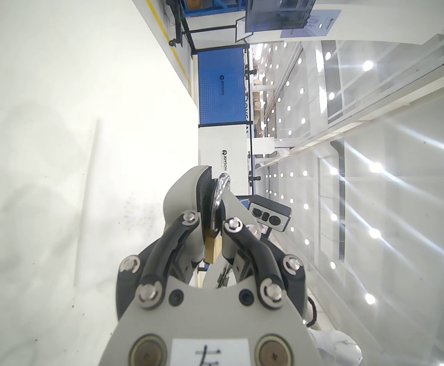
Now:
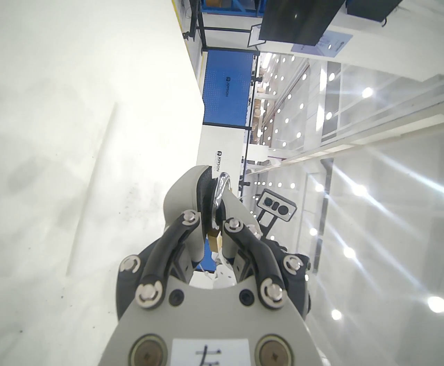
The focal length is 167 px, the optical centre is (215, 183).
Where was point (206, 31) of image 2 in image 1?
[192, 34]
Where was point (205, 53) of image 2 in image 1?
[195, 56]
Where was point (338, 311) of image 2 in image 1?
[372, 294]
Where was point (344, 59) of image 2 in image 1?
[337, 36]
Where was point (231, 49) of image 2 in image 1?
[220, 47]
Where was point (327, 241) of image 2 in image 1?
[350, 224]
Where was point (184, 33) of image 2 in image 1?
[170, 41]
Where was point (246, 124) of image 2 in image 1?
[247, 119]
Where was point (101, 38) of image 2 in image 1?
[71, 66]
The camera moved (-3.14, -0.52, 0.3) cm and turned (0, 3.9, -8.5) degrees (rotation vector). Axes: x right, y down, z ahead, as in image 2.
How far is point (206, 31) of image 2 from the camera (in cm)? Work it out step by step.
Match in image 1: (192, 34)
Lens distortion: too large to triangulate
Depth by eye ≈ 271.5 cm
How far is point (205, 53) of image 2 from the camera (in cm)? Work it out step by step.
Match in image 1: (195, 56)
Lens distortion: small
Without the rotation = (195, 56) rotated by (0, -3.9, 8.5) degrees = (203, 53)
Disparity in x = 203 − 205 = -2 px, too small to triangulate
Depth by eye ≈ 308.3 cm
